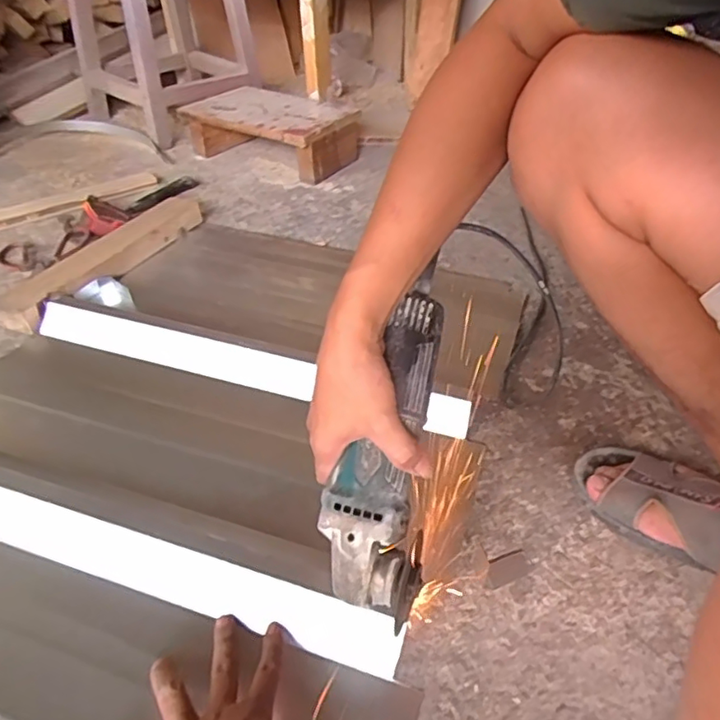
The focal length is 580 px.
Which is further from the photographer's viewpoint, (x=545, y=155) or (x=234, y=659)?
(x=234, y=659)

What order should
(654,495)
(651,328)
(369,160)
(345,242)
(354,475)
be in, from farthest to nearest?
(369,160)
(345,242)
(654,495)
(354,475)
(651,328)

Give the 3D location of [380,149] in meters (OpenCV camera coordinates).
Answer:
(0.052, -0.505, 1.360)

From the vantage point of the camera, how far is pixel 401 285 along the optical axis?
43.2 cm

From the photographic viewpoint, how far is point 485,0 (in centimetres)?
154.0

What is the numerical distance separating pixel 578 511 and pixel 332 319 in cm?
33.2

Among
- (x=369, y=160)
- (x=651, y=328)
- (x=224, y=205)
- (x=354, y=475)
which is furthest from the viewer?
(x=369, y=160)

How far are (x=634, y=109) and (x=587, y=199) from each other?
0.187 ft

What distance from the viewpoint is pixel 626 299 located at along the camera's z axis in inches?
14.00

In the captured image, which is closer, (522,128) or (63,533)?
(522,128)

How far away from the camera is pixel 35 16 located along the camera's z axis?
1792 millimetres

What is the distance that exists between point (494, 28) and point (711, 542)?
1.468 ft

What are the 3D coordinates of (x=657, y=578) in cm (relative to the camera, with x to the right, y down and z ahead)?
(27.3, 19.9, 51.6)

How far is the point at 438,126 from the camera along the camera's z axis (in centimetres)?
39.2

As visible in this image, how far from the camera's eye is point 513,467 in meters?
0.617

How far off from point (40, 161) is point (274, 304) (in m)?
0.855

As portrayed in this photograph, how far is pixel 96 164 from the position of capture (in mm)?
1312

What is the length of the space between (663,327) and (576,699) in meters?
0.299

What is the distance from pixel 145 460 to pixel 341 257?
478mm

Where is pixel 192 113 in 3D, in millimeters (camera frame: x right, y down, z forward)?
(-346, -519, 1227)

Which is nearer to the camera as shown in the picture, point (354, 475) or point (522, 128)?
point (522, 128)

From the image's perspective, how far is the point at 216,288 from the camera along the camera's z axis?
88.1 cm

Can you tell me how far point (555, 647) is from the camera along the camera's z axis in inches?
18.76
